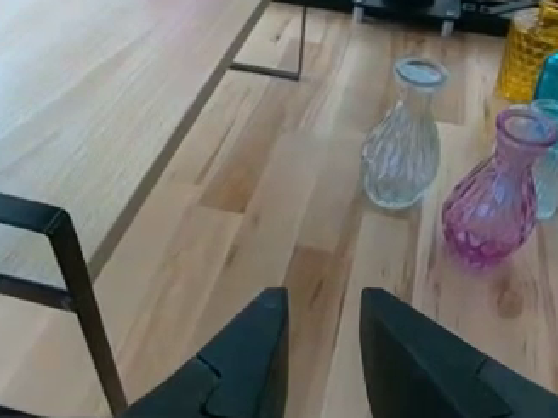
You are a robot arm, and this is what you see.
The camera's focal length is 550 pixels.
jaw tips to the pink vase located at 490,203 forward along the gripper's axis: 0.248 metres
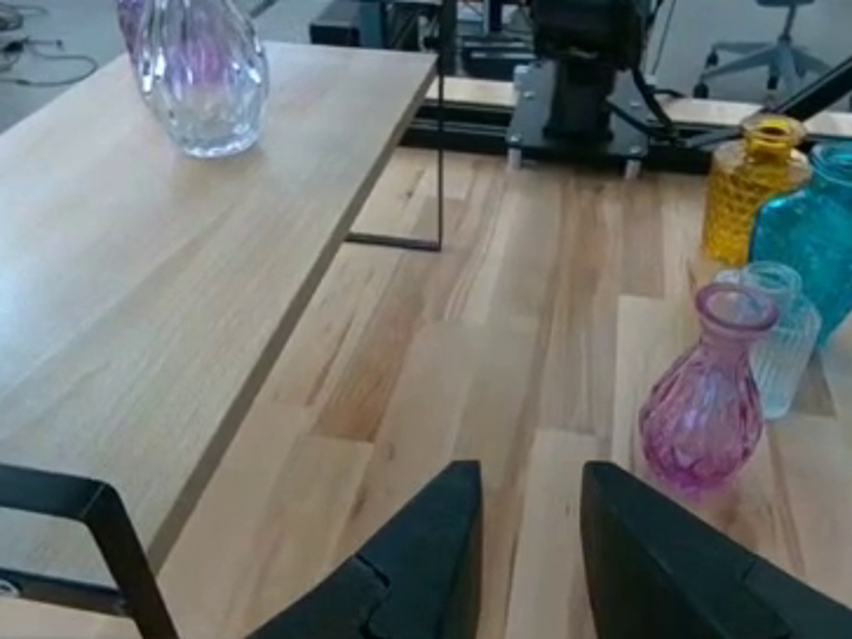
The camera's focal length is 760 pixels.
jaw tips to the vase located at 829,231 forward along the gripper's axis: 0.350 metres
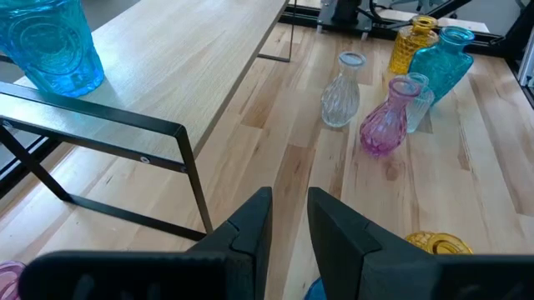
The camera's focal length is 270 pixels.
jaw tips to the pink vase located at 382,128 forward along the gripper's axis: 0.257 metres
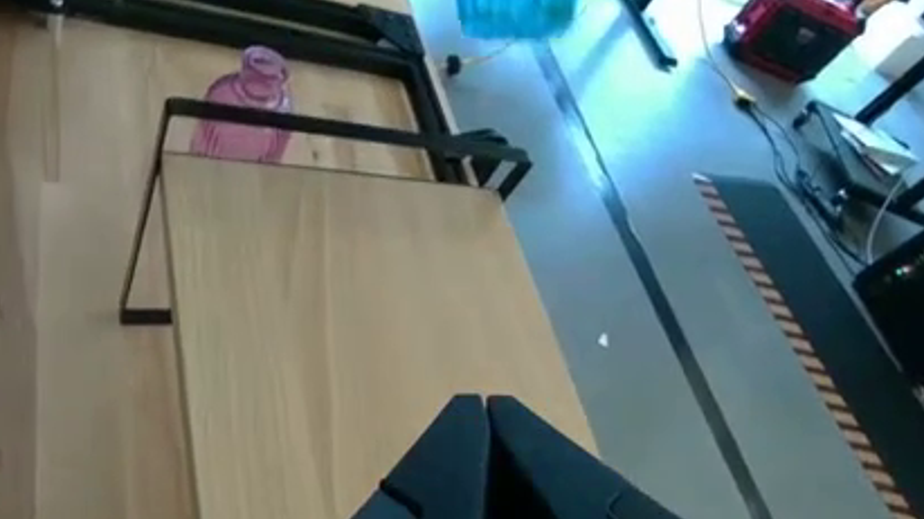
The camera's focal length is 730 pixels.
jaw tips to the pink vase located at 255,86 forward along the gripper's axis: 0.366 metres
